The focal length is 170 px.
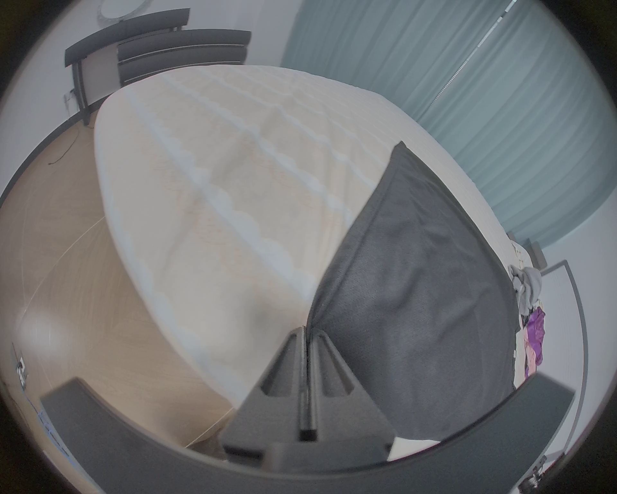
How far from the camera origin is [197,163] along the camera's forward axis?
0.374ft

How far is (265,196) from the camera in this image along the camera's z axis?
0.125 m

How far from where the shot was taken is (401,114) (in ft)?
2.271

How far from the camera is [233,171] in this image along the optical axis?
4.85 inches

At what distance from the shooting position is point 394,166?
23.6cm

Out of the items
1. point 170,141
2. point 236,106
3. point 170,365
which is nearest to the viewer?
point 170,365

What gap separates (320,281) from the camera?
11.1 centimetres

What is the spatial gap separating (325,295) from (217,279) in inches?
2.66

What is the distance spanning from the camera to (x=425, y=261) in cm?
15.7

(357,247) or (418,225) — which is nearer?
(357,247)

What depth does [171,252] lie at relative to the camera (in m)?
0.086

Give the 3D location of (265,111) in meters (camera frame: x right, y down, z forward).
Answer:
(-0.056, -0.181, 0.182)

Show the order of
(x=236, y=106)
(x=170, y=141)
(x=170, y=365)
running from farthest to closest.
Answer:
1. (x=236, y=106)
2. (x=170, y=141)
3. (x=170, y=365)

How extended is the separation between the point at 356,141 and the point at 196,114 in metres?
0.224

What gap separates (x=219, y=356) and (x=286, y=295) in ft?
0.174

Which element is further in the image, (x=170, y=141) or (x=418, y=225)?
(x=418, y=225)

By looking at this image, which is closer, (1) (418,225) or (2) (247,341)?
(2) (247,341)

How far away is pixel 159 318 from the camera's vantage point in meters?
0.076

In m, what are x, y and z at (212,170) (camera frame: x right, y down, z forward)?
(-0.076, -0.061, 0.116)

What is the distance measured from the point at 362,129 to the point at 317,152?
0.173m

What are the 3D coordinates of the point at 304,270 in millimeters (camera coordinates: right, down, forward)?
(-2, 16, 110)

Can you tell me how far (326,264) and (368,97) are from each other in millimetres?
835

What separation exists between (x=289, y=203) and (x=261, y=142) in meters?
0.081
